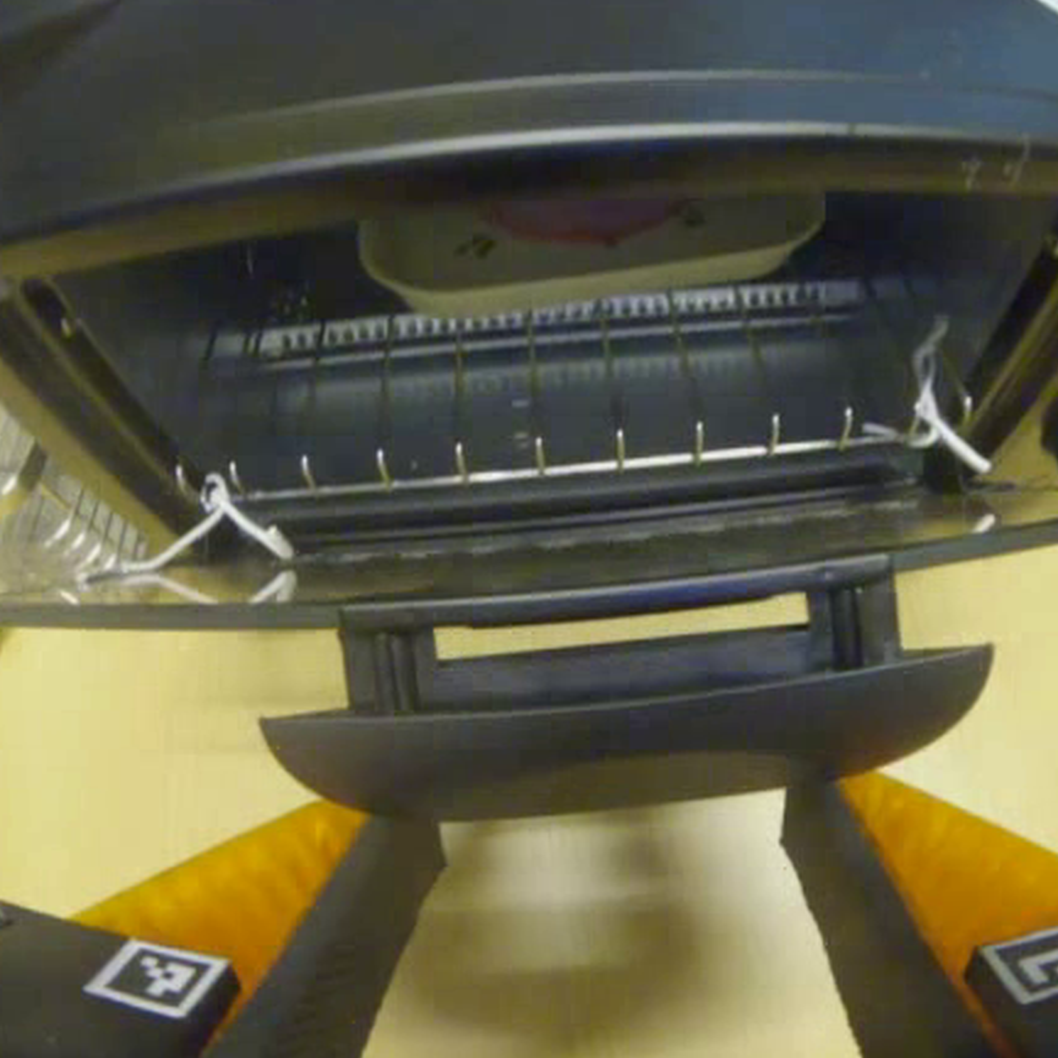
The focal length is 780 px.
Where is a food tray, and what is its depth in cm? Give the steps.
Position in the image: (591, 248)
Endpoints: (369, 270), (822, 220)
Size in pixels = sqrt((822 - 369)^2 + (270 - 220)^2) = 456 px
Physical size: about 16.0 cm
Depth = focal length * physical size / size in pixels = 780 * 16.0 / 456 = 27.4 cm
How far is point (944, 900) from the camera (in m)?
0.083
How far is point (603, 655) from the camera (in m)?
0.115
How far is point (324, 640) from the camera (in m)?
0.251
